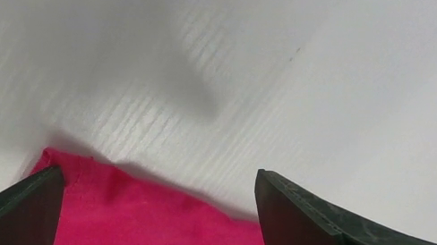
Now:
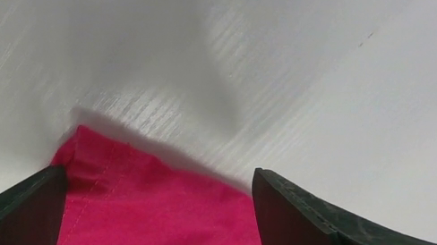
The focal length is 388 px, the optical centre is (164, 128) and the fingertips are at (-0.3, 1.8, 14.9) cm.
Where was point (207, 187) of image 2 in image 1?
[169, 197]
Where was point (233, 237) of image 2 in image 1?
out of view
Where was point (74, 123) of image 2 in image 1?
[40, 146]
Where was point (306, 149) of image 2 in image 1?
[259, 157]
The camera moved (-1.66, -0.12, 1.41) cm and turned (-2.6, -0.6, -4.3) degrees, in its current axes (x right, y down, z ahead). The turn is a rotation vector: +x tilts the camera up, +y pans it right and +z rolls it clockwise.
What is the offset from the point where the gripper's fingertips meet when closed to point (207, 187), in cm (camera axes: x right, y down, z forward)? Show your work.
Match in image 1: (169, 197)
Lens distortion: small
With the camera's turn undone = (169, 197) rotated by (2.6, 0.6, 4.3) degrees = (169, 179)
Disparity in x = 169 − 207 = -38 px
Pixels from centre = 169 − 164 = 5 px
Depth = (focal length × move right − pixels from centre × move ahead) ÷ disparity = (388 × (-1.66) − 5 × 1.41) ÷ (-38) = (-644.08 − 7.05) ÷ (-38) = -651.13 ÷ (-38) = 17.1 cm
Right of the camera = (x − centre x) × depth ÷ focal length = (207 − 164) × 17.1 ÷ 388 = 1.9 cm
Down from the camera = (y − centre y) × depth ÷ focal length = (187 − 128) × 17.1 ÷ 388 = 2.6 cm
From the fingertips = (right, down, depth) − fingertips = (1.9, 2.6, 17.1) − (-0.3, 1.8, 14.9) = (2.2, 0.8, 2.2) cm
Between the fingers? no
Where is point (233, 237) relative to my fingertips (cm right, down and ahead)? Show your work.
Match in image 1: out of view, so can't triangulate
Estimated depth ≈ 18.8 cm
Right of the camera = (x − centre x) × depth ÷ focal length = (233 − 164) × 18.8 ÷ 388 = 3.3 cm
Down from the camera = (y − centre y) × depth ÷ focal length = (237 − 128) × 18.8 ÷ 388 = 5.3 cm
From the fingertips = (right, down, depth) − fingertips = (3.3, 5.3, 18.8) − (-0.3, 1.8, 14.9) = (3.6, 3.5, 3.9) cm
Between the fingers? no
